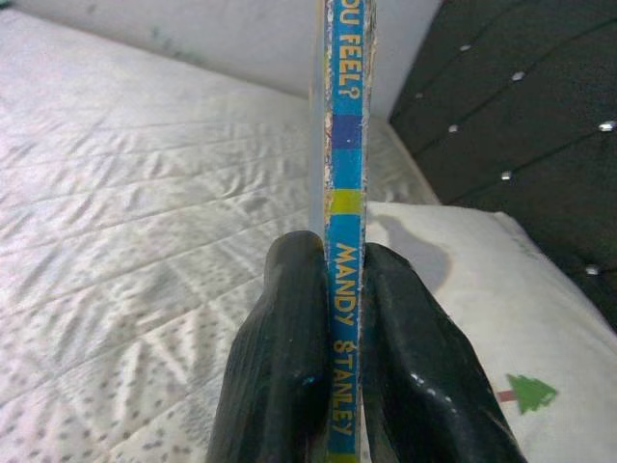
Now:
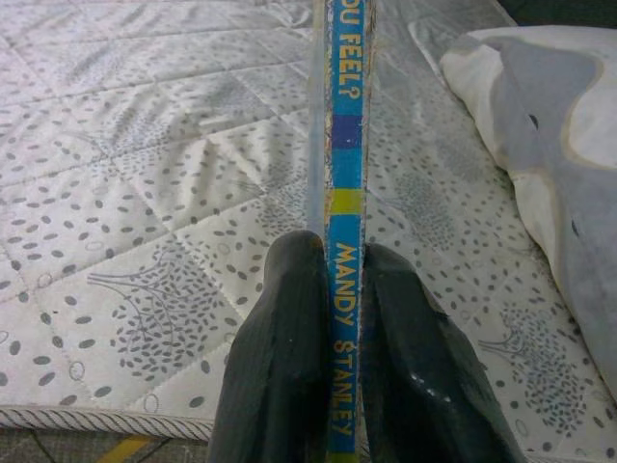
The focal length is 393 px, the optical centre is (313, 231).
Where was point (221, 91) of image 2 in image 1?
[156, 283]
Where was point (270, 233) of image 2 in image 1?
[192, 438]
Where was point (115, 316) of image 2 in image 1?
out of view
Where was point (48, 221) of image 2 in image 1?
out of view
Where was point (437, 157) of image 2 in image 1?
hidden
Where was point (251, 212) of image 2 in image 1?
[176, 417]
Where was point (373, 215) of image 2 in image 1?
hidden
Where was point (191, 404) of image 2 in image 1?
out of view
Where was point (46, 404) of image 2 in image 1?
out of view
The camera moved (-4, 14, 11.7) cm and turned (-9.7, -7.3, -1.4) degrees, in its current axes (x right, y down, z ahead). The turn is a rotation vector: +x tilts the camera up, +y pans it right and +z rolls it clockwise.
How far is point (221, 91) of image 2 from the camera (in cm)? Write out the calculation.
In image 1: (156, 283)
Lens distortion: small
Without the rotation = (156, 283) rotated by (9.7, 7.3, 1.4) degrees = (212, 212)
Shift in y = 212 - 91 = 121 px
Pixels from centre = 212 - 231 = -19 px
Depth = (focal length * move down - pixels from centre * move ahead) / shift = (393 * 14 - (-19) * 11.7) / 121 = (5502 - (-222.3)) / 121 = 5724.3 / 121 = 47.3 cm
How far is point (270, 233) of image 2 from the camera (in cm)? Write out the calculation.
In image 1: (192, 438)
Lens distortion: small
Without the rotation = (192, 438) rotated by (9.7, 7.3, 1.4) degrees = (248, 353)
Shift in y = 353 - 233 = 120 px
Pixels from centre = 353 - 231 = 122 px
Depth = (focal length * move down - pixels from centre * move ahead) / shift = (393 * 14 - 122 * 11.7) / 120 = (5502 - 1427.4) / 120 = 4074.6 / 120 = 34.0 cm
